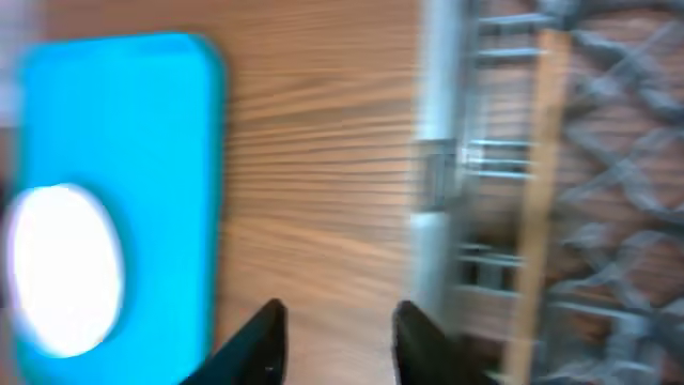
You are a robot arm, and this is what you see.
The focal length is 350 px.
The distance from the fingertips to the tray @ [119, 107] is 37.5 centimeters.
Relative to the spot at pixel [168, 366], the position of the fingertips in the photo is higher.
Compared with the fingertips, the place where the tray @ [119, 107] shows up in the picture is higher.
